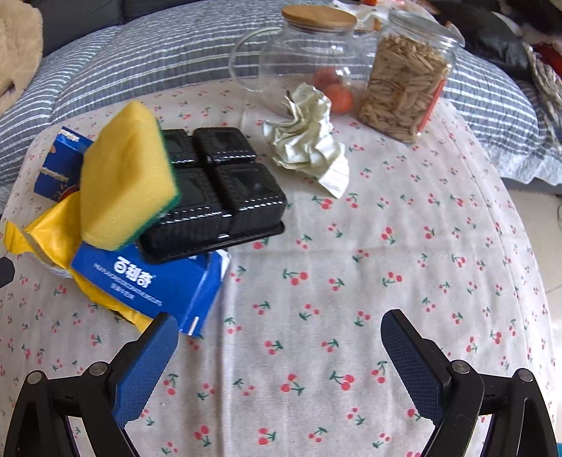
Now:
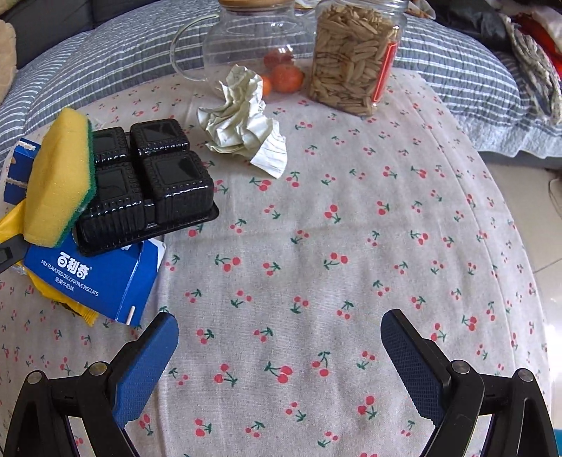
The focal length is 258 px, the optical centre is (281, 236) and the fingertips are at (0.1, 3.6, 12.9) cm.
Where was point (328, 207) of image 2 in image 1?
[384, 229]
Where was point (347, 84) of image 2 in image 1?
[398, 112]
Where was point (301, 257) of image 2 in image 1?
[363, 275]
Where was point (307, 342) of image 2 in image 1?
[368, 352]
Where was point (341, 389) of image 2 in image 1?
[394, 395]
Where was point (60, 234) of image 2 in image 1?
[127, 238]
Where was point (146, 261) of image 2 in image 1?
[213, 271]
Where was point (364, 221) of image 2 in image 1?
[414, 243]
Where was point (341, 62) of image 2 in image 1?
[394, 91]
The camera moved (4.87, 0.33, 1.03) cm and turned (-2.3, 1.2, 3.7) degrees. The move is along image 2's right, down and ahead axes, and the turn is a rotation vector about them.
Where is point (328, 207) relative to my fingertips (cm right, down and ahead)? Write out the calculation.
In image 1: (384, 229)
Lens distortion: too large to triangulate
Depth by eye ≈ 21.2 cm
Right of the camera = (x − centre x) × depth ÷ focal length = (328 − 281) × 21.2 ÷ 258 = 3.9 cm
Down from the camera = (y − centre y) × depth ÷ focal length = (207 − 236) × 21.2 ÷ 258 = -2.4 cm
Offset = (right, down, depth) − fingertips = (3.9, -2.4, 21.2) − (0.1, 3.6, 12.9) = (3.8, -6.0, 8.3) cm
Is that point where the fingertips would close? no
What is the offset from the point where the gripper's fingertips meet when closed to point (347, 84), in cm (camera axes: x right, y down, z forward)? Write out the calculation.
In image 1: (398, 112)
Lens distortion: too large to triangulate
Depth by eye ≈ 24.2 cm
Right of the camera ≈ 7.3 cm
Down from the camera ≈ -16.7 cm
Offset = (right, down, depth) − fingertips = (7.3, -16.7, 24.2) − (0.1, 3.6, 12.9) = (7.2, -20.3, 11.3) cm
Is that point where the fingertips would close? no
